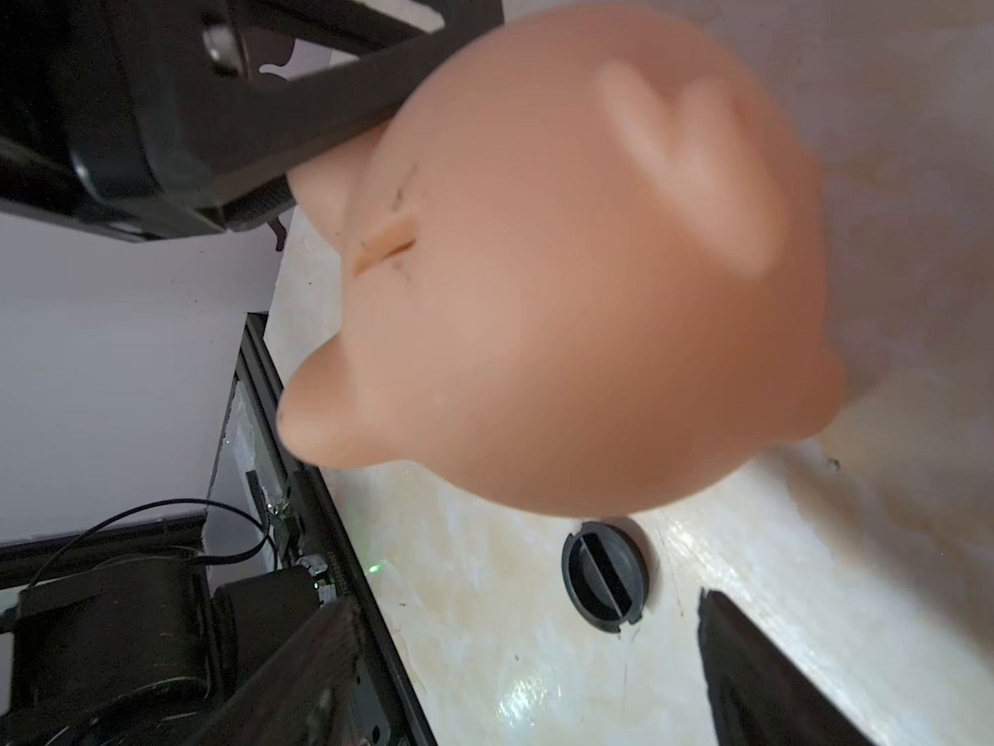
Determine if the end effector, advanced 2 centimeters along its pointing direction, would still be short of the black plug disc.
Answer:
yes
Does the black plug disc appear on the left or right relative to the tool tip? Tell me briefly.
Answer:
It's right for the black plug disc.
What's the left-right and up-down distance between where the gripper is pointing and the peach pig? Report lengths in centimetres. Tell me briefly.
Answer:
0.4 centimeters to the right and 7.3 centimeters up should do it.
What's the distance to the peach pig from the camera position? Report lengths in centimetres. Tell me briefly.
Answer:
Roughly 6.2 centimeters.
